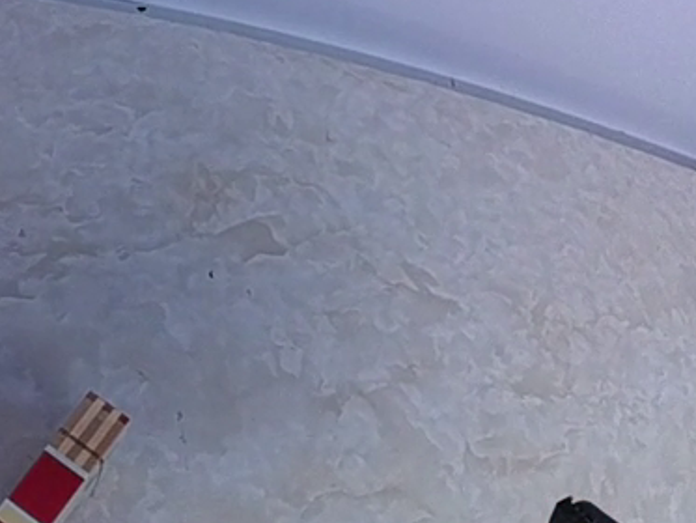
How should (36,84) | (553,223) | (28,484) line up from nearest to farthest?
(28,484) → (36,84) → (553,223)

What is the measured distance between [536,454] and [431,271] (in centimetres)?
13.8

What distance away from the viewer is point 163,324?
340 mm

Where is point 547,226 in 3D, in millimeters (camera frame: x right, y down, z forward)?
(161, -26, 514)

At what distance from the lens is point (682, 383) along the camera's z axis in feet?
1.59

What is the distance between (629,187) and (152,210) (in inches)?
17.81

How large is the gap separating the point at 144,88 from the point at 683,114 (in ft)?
1.89

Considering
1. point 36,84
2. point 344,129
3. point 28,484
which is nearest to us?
point 28,484

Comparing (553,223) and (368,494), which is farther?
(553,223)

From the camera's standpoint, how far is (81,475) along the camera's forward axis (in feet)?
0.73

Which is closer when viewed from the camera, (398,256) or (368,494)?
(368,494)

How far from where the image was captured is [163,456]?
302mm

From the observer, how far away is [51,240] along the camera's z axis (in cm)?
33.7

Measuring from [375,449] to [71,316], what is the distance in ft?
0.58

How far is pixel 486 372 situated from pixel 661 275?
0.804 feet

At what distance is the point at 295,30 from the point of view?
0.54 metres

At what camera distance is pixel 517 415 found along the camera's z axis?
403 mm

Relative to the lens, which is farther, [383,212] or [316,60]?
[316,60]

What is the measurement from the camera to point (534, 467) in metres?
0.39

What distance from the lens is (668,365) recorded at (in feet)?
1.61

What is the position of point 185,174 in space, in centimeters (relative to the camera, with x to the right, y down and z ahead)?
(-10.0, -5.4, 39.8)

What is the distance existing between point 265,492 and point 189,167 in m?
0.20

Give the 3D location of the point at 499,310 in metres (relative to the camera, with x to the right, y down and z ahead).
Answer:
(0.103, 0.034, 0.443)
